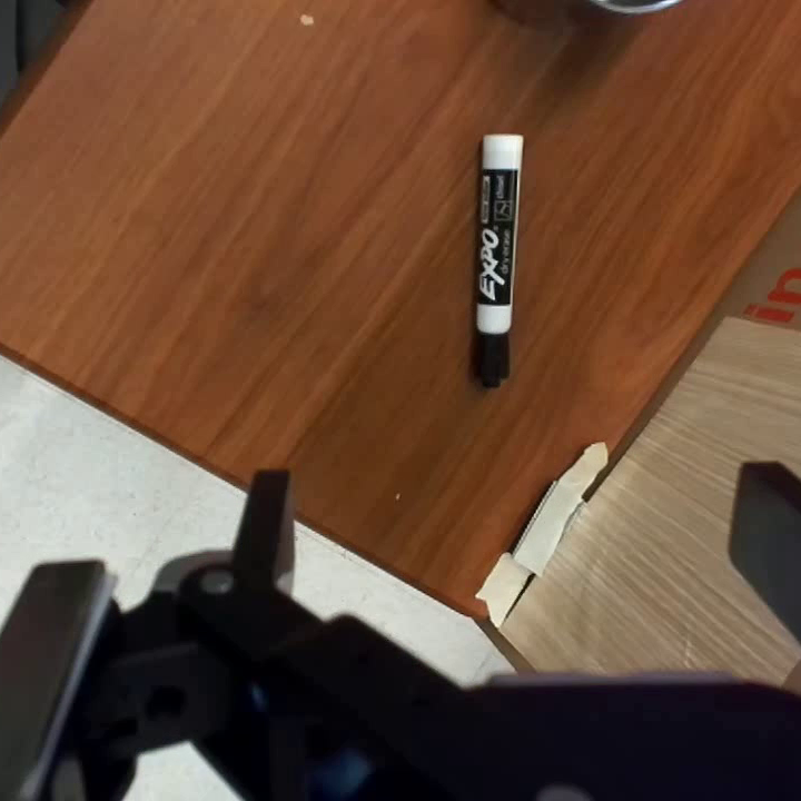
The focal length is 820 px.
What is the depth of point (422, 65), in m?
0.363
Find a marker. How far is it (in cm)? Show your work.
Pixel: (502, 151)
Edge pixels: (489, 387), (503, 135)
Size in the image = √((503 − 489)² + (387 − 135)²) = 252 px
True size ≈ 11.9 cm
Depth = focal length × true size / size in the image = 820 × 11.9 / 252 = 38.7 cm
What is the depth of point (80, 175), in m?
0.334
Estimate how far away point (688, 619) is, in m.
0.370
